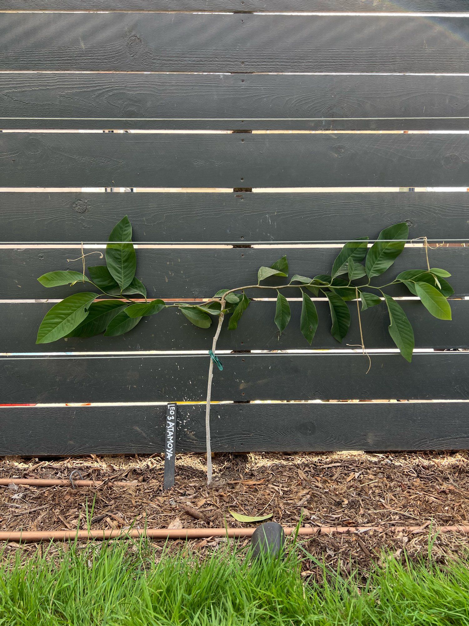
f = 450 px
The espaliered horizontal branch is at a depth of 1147 mm.
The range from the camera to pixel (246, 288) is 1160 mm.
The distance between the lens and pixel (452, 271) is 1226 mm.
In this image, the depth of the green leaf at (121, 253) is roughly 1148 mm.
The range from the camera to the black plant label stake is 1153 mm.
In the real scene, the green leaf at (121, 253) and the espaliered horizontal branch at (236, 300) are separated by 317 mm, point to point.
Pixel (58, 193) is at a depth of 1175 mm.
